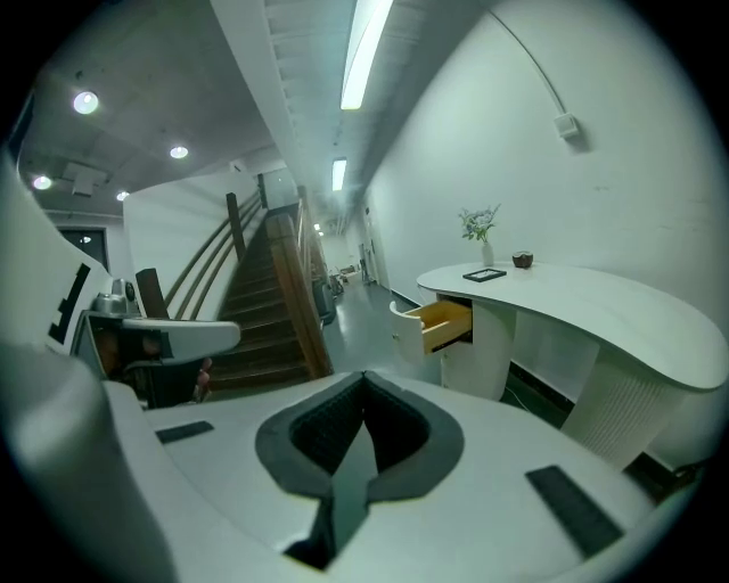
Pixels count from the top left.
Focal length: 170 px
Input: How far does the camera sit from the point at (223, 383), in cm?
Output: 124.9
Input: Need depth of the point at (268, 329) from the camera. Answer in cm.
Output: 167.3
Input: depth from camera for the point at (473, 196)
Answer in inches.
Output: 36.6
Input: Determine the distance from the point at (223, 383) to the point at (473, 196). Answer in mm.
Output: 2550
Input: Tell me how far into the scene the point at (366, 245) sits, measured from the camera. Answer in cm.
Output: 431.4
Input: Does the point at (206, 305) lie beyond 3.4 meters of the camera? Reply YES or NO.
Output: NO.
